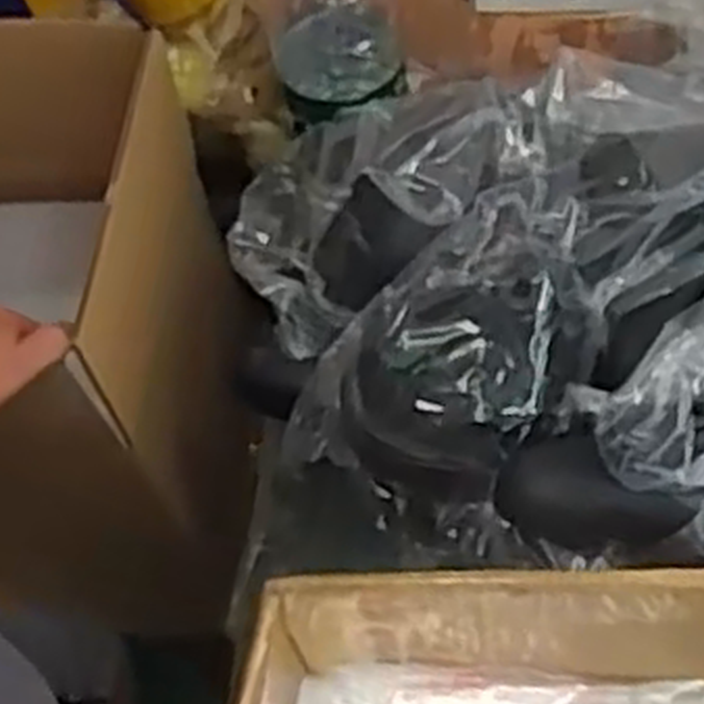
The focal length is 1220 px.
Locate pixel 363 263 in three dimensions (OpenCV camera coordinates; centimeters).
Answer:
(0.9, -6.0, 84.1)

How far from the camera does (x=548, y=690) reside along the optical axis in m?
0.788

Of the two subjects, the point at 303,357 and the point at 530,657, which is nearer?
the point at 530,657

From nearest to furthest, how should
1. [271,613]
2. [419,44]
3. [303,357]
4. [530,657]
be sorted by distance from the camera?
[271,613] < [530,657] < [303,357] < [419,44]

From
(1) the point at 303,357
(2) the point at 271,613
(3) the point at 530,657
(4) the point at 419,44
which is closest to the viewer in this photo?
(2) the point at 271,613

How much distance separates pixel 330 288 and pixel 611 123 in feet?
0.761

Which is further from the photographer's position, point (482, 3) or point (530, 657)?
point (482, 3)

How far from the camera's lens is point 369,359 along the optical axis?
2.579 feet

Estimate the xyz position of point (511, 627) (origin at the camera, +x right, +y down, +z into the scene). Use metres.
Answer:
(0.095, 0.165, 0.717)

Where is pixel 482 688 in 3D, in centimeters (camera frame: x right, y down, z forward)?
(8.6, 22.3, 79.6)

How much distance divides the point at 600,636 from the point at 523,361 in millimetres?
173

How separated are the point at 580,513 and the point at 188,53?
583 millimetres

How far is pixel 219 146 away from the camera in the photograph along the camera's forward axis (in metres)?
1.090

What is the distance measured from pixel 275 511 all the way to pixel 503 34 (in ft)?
1.374

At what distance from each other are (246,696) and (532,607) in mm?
168

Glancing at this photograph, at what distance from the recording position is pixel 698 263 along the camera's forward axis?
0.780m

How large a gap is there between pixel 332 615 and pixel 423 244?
0.248 meters

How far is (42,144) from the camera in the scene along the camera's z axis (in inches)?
39.58

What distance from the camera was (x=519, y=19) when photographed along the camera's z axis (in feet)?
3.171

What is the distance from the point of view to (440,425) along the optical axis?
2.470 ft

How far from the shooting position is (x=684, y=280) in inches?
30.84

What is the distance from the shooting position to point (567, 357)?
0.755 m

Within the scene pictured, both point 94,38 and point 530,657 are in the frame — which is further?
point 94,38
